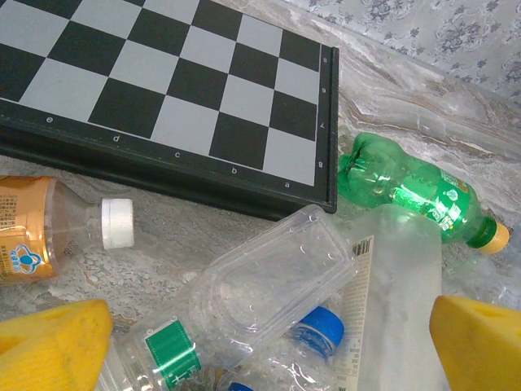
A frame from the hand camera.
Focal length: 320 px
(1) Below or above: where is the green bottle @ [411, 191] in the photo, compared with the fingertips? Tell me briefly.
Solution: In the photo, the green bottle @ [411, 191] is above the fingertips.
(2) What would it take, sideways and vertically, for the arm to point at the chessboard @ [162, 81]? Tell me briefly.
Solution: The offset is 7.8 cm left and 4.7 cm up.
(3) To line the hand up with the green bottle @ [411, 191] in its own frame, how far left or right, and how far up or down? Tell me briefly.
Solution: It's 11.3 cm right and 3.4 cm down.
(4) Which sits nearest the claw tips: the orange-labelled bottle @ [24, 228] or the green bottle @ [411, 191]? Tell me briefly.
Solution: Go with the orange-labelled bottle.
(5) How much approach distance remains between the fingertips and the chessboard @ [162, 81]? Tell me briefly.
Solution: The chessboard @ [162, 81]: 17.7 cm.
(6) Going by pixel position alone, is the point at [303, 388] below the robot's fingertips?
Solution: Yes.
